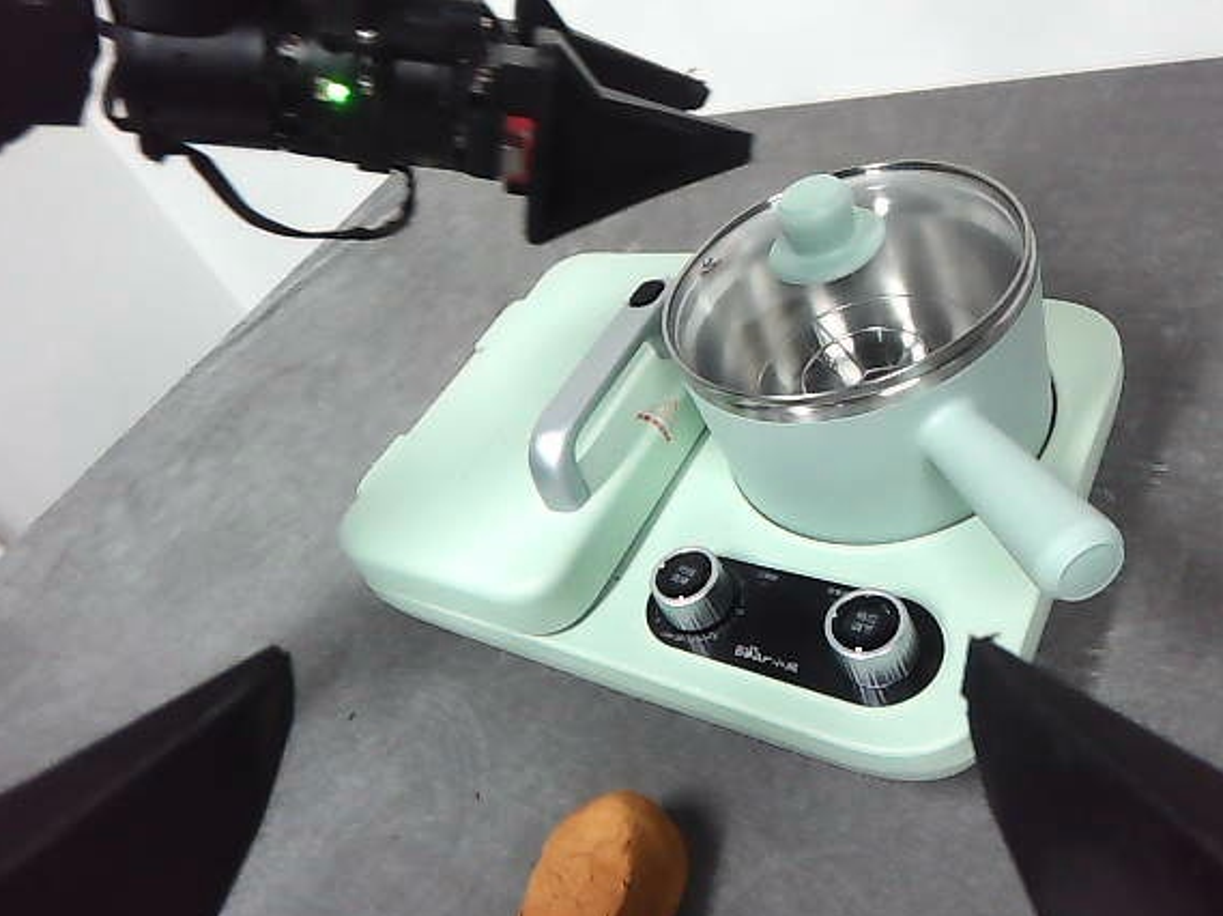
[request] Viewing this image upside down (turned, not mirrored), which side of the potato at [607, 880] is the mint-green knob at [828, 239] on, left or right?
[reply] Left.
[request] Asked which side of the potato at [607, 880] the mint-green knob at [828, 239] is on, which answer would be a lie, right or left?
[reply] Left.
